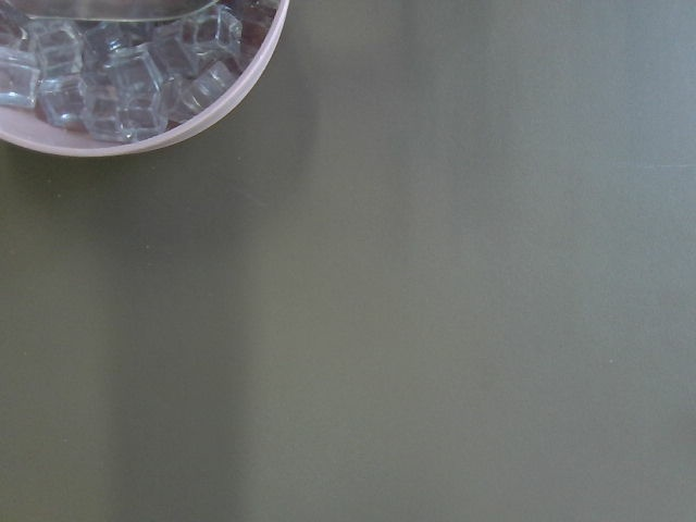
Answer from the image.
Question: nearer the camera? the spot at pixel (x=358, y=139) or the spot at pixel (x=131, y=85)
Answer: spot at pixel (x=131, y=85)

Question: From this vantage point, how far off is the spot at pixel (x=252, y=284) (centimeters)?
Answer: 33.5

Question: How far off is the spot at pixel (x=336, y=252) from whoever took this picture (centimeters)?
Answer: 33.4

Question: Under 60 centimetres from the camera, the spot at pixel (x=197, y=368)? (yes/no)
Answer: Yes.

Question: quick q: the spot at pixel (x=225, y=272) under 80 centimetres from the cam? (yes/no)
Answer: Yes.

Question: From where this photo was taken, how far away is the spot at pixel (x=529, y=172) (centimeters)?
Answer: 33.3

